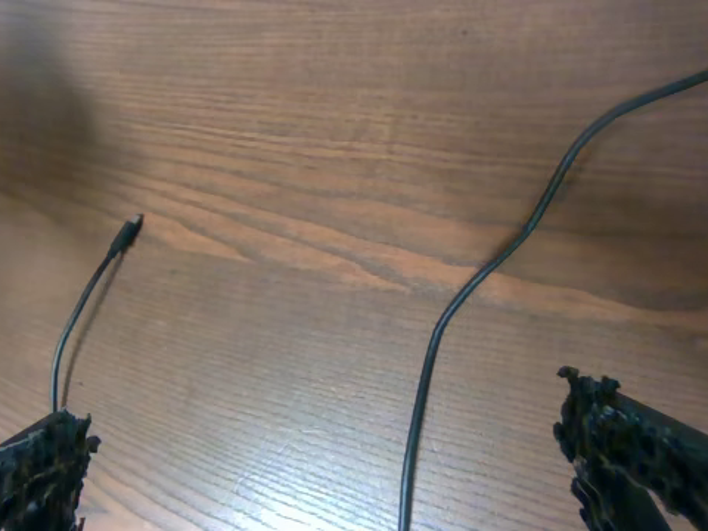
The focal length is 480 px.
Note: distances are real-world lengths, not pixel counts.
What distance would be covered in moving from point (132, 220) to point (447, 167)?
8.71 inches

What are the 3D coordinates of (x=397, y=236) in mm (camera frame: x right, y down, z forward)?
(25, -17, 288)

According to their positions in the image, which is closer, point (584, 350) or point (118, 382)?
point (584, 350)

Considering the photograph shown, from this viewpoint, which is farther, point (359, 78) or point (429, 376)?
point (359, 78)

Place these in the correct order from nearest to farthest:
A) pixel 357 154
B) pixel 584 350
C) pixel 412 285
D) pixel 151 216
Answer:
pixel 584 350 < pixel 412 285 < pixel 357 154 < pixel 151 216

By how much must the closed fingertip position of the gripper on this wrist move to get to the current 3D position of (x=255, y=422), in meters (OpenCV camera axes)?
(-0.049, 0.060, 0.190)

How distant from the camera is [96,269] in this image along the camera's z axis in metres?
0.336

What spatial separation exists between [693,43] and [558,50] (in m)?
0.065

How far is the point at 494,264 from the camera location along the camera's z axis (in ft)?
0.891

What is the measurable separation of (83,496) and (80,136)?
0.889 ft

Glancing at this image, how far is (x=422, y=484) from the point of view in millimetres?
257

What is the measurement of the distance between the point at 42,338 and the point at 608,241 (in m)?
0.378

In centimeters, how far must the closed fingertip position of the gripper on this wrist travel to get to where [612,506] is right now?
5.2

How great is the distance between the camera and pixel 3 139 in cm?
38.8

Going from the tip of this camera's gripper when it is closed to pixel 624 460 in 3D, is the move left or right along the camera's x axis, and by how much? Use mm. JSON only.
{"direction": "right", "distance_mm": 54}

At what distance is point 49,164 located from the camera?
0.369 metres

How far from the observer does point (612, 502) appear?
74mm

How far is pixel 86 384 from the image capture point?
31.8 cm

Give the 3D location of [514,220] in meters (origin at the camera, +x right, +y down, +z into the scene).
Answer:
(0.088, -0.025, 0.275)

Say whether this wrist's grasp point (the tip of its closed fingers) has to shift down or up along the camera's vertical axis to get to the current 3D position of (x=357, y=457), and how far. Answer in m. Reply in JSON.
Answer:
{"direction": "down", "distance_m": 0.072}

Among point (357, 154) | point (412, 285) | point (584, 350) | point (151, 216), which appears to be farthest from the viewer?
point (151, 216)

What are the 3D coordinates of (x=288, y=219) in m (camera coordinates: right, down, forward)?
(-0.043, -0.030, 0.307)

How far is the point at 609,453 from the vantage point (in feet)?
0.273

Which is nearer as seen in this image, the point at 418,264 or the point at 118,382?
the point at 418,264

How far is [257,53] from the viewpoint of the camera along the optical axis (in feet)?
1.116

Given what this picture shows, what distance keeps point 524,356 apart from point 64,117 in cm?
38.9

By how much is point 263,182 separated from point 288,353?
115 millimetres
